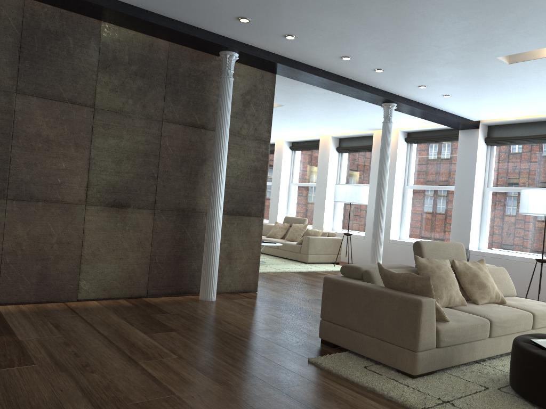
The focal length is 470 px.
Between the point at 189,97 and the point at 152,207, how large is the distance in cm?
136

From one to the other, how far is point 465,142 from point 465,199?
3.47 feet

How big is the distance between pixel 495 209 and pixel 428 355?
19.9ft

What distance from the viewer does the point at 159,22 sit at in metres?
4.80

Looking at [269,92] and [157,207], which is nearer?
[157,207]

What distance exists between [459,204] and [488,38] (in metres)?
4.66

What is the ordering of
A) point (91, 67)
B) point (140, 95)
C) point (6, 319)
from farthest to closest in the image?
1. point (140, 95)
2. point (91, 67)
3. point (6, 319)

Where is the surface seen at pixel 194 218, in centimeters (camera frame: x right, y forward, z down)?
(-93, 564, 17)

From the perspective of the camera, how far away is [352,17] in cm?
447

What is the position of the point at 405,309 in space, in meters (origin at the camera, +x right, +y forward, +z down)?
(0.96, 3.42, 0.76)

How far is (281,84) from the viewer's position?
7.14m

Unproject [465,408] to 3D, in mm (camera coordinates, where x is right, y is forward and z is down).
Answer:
(1174, 2889, 1249)

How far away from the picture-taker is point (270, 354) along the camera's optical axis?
3686mm

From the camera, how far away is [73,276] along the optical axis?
4.83m

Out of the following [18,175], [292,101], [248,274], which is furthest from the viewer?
[292,101]

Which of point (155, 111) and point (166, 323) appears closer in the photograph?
point (166, 323)

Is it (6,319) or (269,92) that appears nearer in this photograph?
(6,319)

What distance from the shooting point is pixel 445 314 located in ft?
11.7

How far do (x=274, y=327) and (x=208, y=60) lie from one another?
10.5 ft

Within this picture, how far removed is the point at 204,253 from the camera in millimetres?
5503

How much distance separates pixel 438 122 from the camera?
8360 millimetres

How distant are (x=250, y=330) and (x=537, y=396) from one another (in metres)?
2.30

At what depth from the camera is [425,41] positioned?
4.90 m
